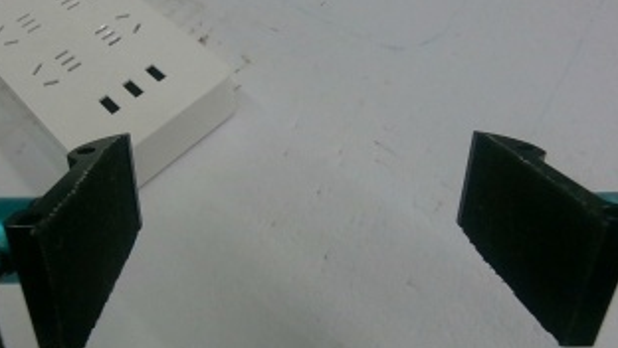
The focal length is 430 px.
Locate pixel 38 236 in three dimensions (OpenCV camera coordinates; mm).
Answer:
(-44, 10, 65)

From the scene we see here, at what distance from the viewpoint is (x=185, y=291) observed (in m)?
0.184

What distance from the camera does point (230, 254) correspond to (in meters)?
0.194

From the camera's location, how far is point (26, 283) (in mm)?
68

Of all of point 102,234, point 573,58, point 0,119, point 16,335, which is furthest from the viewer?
point 573,58

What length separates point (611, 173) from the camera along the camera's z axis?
0.749ft

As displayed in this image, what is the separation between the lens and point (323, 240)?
201 mm

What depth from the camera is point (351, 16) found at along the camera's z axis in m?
0.280

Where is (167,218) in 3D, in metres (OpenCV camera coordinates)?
(-0.068, 0.022, 0.202)

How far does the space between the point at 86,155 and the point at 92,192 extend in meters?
0.013

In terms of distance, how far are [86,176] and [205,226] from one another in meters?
0.121

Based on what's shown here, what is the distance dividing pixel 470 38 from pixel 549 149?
0.277ft

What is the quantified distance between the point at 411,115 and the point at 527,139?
0.198 feet

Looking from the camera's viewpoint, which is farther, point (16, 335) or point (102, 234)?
point (16, 335)

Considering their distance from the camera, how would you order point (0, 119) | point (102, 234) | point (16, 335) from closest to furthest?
point (102, 234), point (16, 335), point (0, 119)

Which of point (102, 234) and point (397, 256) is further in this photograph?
point (397, 256)

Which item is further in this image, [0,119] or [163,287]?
[0,119]

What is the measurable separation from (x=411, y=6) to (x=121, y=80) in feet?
0.615

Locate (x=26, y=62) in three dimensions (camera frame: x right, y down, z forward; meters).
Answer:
(-0.147, -0.058, 0.210)

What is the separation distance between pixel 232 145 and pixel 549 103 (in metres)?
0.174

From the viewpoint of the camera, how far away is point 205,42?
0.862 ft

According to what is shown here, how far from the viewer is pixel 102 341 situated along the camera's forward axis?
0.562ft

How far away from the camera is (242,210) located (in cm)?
20.6
